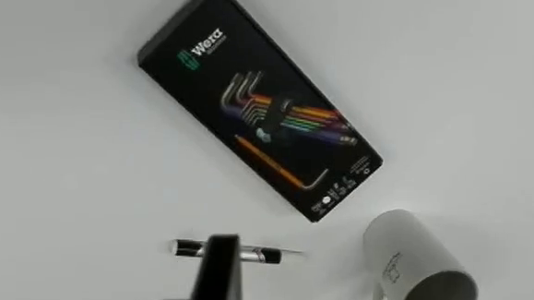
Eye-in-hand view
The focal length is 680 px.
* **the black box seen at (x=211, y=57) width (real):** 0.095m.
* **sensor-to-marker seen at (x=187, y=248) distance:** 0.698m.
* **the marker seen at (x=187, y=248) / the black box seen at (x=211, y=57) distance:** 0.214m.
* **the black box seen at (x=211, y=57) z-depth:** 0.583m.
